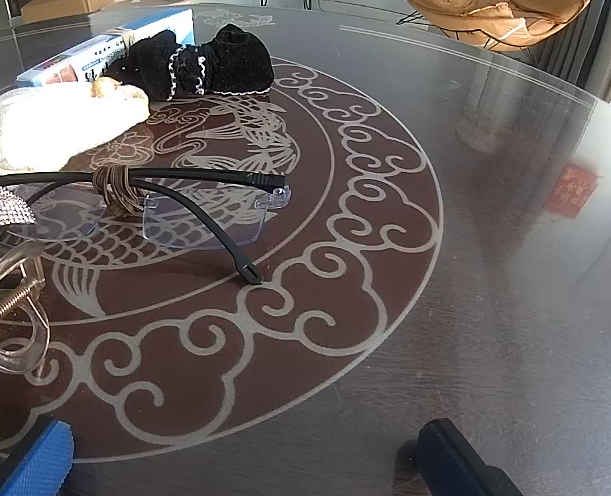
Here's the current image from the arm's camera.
- the surface at 303,248 camera distance: 0.167 m.
- extra camera distance the surface at 584,192 compared to the surface at 476,259: 0.069 m.
- the surface at 527,302 depth estimate: 0.163 m.
- the surface at 568,243 camera depth: 0.199 m.
- closer one (the surface at 514,156, the surface at 120,161): The surface at 120,161.
